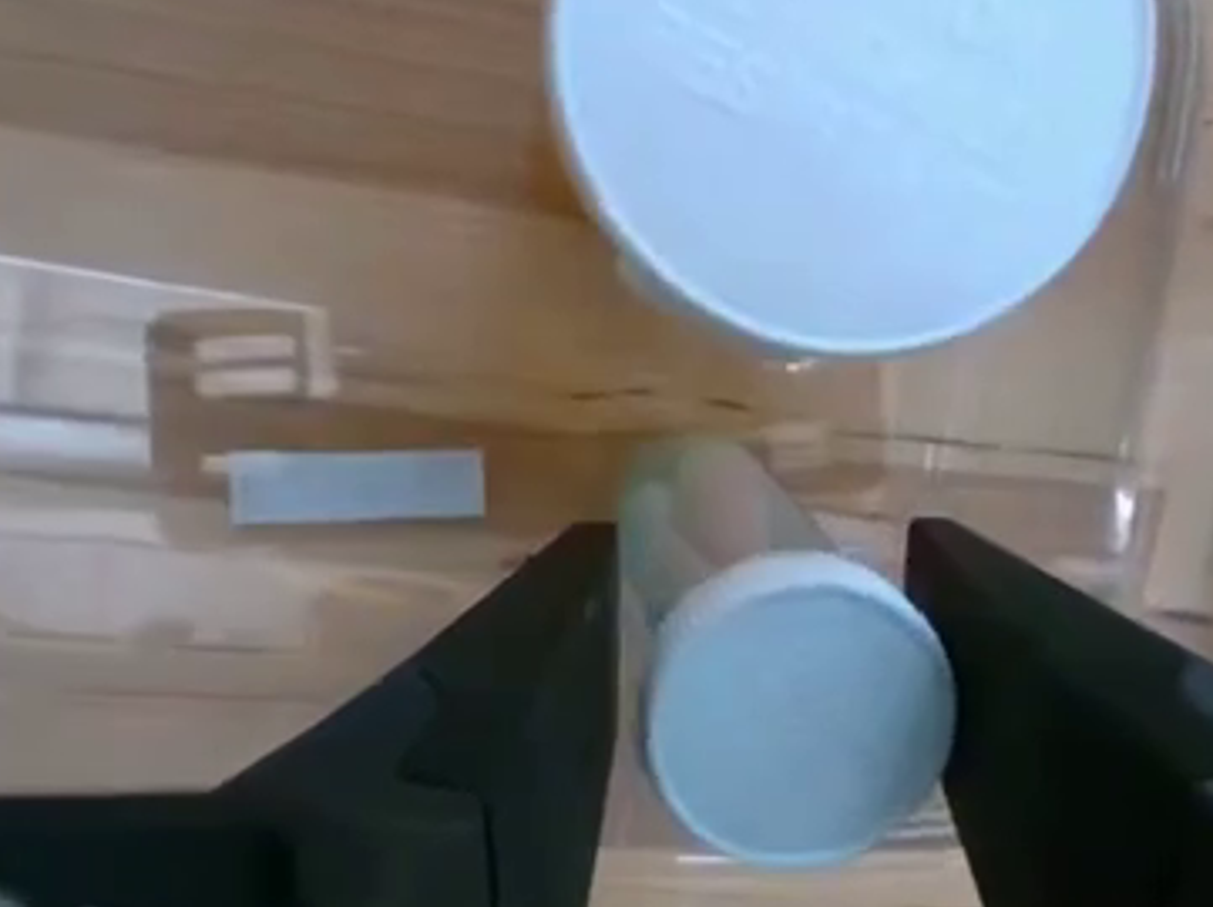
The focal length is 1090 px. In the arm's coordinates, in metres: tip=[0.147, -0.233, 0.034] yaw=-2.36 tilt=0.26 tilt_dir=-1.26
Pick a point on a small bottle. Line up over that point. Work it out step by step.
Small bottle: at (781, 686)
Spot straight below the gripper: (780, 559)
Error right in the image ≈ -0.006 m
Error up in the image ≈ -0.003 m
Image right, in the arm's axes = (cos(yaw), sin(yaw)) = (cos(-2.36), sin(-2.36)) = (-0.710, -0.704)
Image up, in the arm's axes = (-sin(yaw), cos(yaw)) = (0.704, -0.710)
Move = error right × image right + error up × image up = -0.006 × (-0.710, -0.704) + (-0.003) × (0.704, -0.710) = (0.002, 0.006) m
Target = tip + move = (0.147, -0.233) + (0.002, 0.006) = (0.149, -0.227) m
Distance to move = √(0.002² + 0.006²) = 0.006 m
Already lined up (within 0.02 m)? 0.006 < 0.02, so yes
